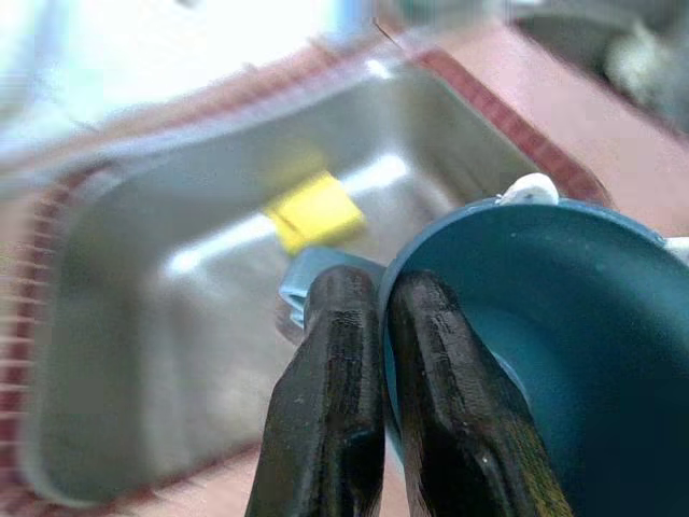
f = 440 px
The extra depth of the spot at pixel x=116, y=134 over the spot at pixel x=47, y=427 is 0.15 m.
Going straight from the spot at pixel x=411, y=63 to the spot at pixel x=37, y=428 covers 0.43 m.
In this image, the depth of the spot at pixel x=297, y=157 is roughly 0.48 m.
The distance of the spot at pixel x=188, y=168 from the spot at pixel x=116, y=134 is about 0.08 m.
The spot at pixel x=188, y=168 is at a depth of 0.45 m.
